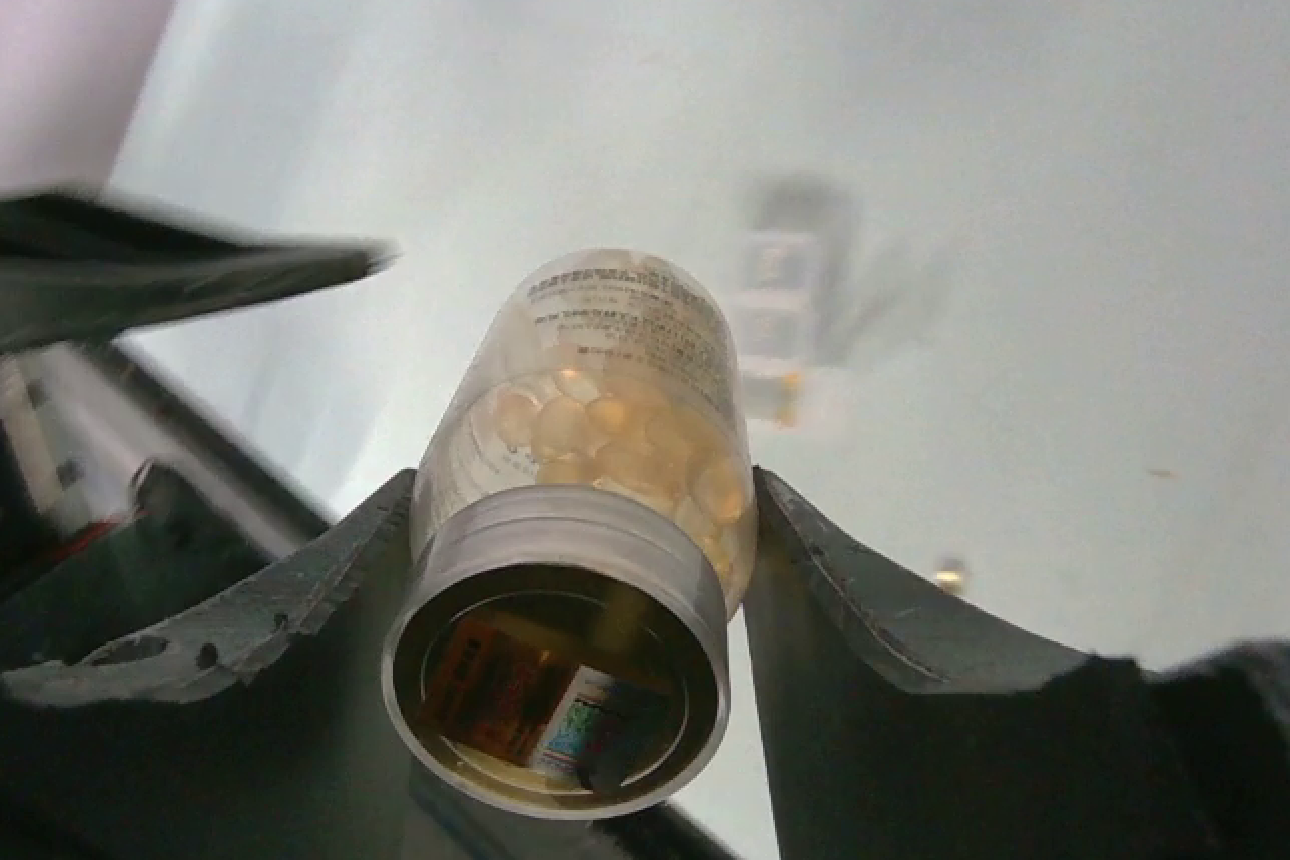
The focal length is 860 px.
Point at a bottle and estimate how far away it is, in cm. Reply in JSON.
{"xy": [581, 528], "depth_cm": 11.1}
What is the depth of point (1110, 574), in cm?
32.8
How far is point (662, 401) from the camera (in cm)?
13.2
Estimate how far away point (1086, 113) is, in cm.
33.9
